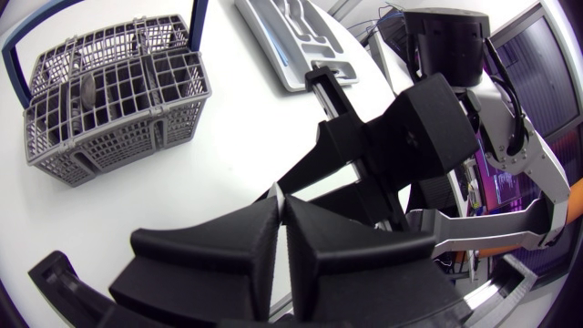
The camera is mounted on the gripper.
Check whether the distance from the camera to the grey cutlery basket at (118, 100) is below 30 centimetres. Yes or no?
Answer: Yes
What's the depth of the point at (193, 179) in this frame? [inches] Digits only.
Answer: 10.7
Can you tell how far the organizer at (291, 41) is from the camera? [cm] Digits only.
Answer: 44.7
